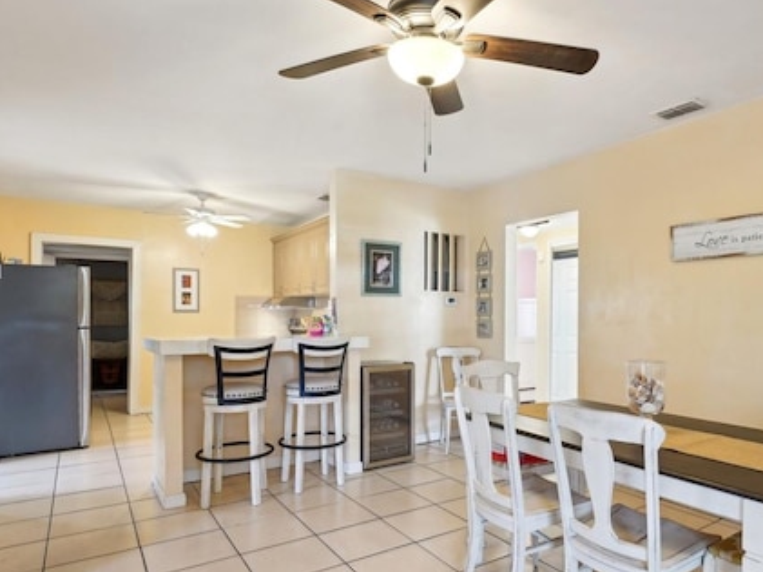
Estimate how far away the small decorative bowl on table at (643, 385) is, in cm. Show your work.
Endpoints: (646, 360), (646, 416)
Physical size ≈ 23.6 cm
Size in pixels = 416 − 360 = 56 px
Focal length ≈ 530 px
Distance = focal length × physical size / size in pixels = 530 × 23.6 / 56 = 223.4 cm
